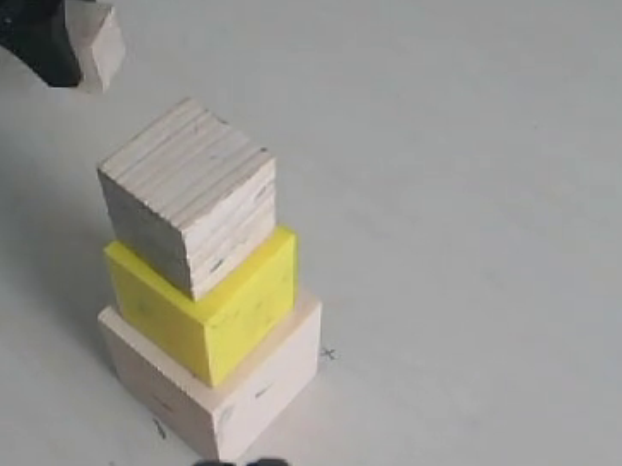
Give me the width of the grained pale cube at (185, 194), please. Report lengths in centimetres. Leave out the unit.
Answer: 6.7
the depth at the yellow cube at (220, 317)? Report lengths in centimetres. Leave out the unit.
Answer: 35.4
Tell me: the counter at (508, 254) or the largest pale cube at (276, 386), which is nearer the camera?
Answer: largest pale cube
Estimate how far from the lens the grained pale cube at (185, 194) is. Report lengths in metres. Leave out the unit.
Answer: 0.319
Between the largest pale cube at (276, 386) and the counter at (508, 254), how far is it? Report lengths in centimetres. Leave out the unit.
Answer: 18.5
